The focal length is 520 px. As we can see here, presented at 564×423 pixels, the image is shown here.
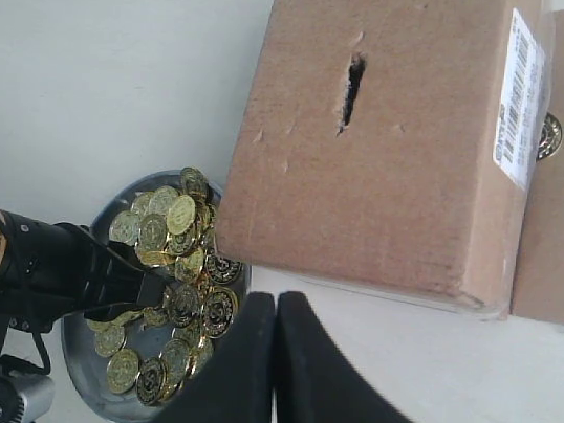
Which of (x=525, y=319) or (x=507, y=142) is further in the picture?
(x=525, y=319)

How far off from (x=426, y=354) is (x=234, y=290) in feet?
0.477

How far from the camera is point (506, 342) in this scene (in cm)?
29.5

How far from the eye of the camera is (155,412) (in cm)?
39.8

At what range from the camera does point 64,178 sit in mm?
558

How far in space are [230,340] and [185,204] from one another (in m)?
0.349

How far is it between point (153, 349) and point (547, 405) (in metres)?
0.279

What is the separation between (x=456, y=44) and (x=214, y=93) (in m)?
0.279

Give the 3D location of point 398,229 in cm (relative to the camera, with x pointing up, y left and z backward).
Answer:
(-0.8, -5.1, -22.7)

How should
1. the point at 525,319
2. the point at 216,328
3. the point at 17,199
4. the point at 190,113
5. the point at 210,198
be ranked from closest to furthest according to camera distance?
1. the point at 525,319
2. the point at 216,328
3. the point at 210,198
4. the point at 190,113
5. the point at 17,199

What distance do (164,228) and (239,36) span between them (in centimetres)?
19.4

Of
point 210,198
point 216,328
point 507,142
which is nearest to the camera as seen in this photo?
point 507,142

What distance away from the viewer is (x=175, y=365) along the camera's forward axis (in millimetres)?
397

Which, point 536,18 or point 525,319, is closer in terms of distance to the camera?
point 536,18

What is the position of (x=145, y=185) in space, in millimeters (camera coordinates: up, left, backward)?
(23, 125, -468)

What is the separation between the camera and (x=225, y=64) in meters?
0.478

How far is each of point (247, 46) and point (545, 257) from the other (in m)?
0.307

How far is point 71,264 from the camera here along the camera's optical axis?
34.0 cm

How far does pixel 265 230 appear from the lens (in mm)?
264

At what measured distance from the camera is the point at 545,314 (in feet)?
0.938

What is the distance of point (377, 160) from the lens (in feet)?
0.794

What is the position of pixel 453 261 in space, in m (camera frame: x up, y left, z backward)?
(-0.020, -0.069, -0.212)

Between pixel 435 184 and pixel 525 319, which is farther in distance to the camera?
pixel 525 319
